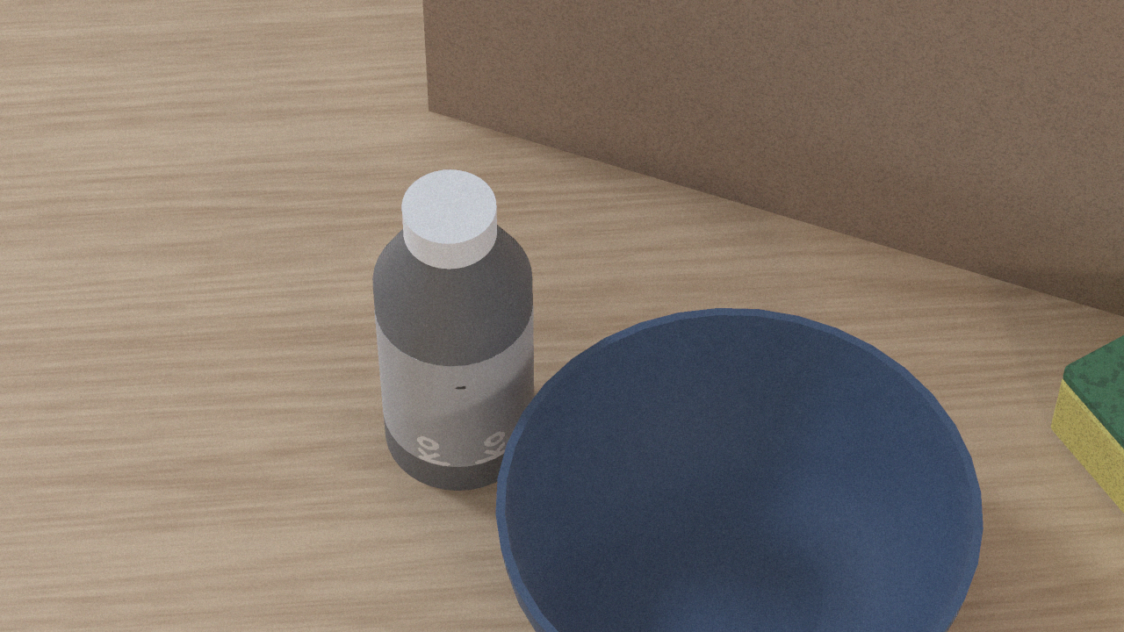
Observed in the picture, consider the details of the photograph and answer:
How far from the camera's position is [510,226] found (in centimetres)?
107.6

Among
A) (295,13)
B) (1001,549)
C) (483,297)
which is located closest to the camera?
(483,297)

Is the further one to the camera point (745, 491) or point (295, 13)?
point (295, 13)

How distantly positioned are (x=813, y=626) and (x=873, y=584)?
25 mm

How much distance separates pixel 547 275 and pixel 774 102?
0.346ft

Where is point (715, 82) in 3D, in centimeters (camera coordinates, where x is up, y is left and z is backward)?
(8.3, -5.4, -103.5)

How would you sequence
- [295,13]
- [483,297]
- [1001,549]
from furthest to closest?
[295,13], [1001,549], [483,297]

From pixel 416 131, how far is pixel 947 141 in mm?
210

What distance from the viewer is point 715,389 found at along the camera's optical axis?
99.7 cm

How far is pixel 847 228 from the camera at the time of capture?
1071 millimetres

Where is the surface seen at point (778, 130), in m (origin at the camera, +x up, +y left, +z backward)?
(0.066, -0.077, -1.043)

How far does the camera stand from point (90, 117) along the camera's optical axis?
3.633 ft

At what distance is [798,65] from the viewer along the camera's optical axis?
101.2 centimetres

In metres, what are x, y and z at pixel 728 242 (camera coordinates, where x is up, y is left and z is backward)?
(0.027, -0.061, -1.072)

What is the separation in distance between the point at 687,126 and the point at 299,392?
0.171 metres

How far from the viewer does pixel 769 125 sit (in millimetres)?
1043

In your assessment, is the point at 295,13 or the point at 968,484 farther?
the point at 295,13

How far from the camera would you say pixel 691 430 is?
1.000 meters

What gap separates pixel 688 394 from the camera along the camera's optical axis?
0.996 meters

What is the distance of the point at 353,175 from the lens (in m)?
1.091

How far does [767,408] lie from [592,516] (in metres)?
0.071

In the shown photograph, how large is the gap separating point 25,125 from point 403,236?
0.758ft

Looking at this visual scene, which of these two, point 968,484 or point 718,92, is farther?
point 718,92
